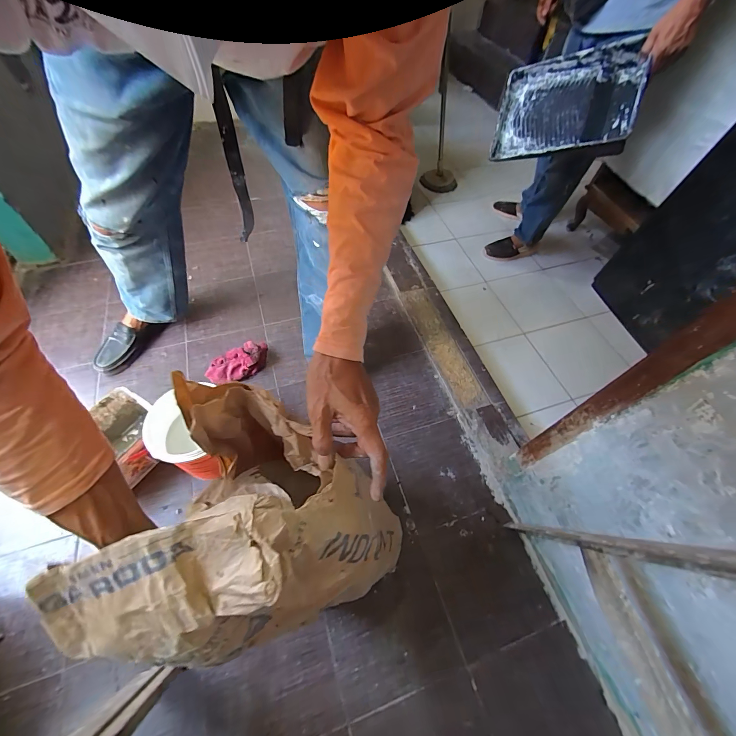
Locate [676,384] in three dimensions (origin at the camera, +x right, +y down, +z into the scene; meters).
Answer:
(0.370, 0.020, 0.389)

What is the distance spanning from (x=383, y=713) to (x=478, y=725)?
0.594 ft

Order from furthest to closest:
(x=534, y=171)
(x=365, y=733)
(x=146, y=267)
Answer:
(x=534, y=171) > (x=146, y=267) > (x=365, y=733)

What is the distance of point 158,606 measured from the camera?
316 millimetres

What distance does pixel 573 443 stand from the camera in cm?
55.7

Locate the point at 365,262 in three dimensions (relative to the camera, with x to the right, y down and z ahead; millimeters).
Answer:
(-3, -116, 359)

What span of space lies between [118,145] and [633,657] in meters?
1.052

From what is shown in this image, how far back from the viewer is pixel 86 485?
311 mm

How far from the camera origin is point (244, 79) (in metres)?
0.477

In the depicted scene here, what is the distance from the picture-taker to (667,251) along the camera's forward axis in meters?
1.194

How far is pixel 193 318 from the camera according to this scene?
112.3 cm

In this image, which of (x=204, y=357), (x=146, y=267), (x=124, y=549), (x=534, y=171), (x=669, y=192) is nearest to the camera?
(x=124, y=549)

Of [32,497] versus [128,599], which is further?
[128,599]

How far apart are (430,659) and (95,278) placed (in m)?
1.535

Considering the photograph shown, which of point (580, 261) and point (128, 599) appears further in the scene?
point (580, 261)

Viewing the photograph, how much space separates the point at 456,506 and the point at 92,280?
4.680 feet

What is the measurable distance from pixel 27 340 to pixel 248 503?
0.253 m

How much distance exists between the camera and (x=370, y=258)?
1.185 ft

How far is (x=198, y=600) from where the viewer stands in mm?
326

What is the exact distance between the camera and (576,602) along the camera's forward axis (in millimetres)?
682

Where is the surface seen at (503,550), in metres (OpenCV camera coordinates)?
(0.322, 0.433, 0.771)

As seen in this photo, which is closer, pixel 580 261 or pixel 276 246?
pixel 276 246

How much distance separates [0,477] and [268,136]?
0.534 m
